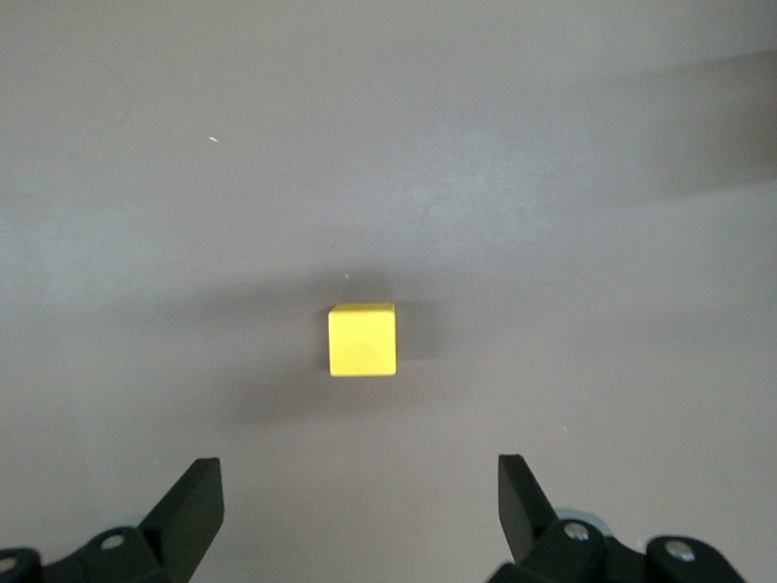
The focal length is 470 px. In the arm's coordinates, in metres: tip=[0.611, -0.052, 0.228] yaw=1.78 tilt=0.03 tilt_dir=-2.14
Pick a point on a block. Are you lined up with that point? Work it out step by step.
Block: at (362, 328)
Spot straight below the gripper: (380, 349)
Offset right in the picture ~ -0.013 m
Offset up in the picture ~ 0.016 m
Picture right, in the arm's axes = (cos(yaw), sin(yaw)) = (cos(1.78), sin(1.78)) = (-0.208, 0.978)
Picture up, in the arm's axes = (-sin(yaw), cos(yaw)) = (-0.978, -0.208)
Move = offset right * picture right + offset up * picture up = -0.013 * (-0.208, 0.978) + 0.016 * (-0.978, -0.208) = (-0.013, -0.016) m
New position = tip + move = (0.611, -0.052) + (-0.013, -0.016) = (0.598, -0.068) m
Length of the move = sqrt((-0.013)**2 + (-0.016)**2) = 0.021 m
Lined up (within 0.02 m)? 0.021 >= 0.02, so no
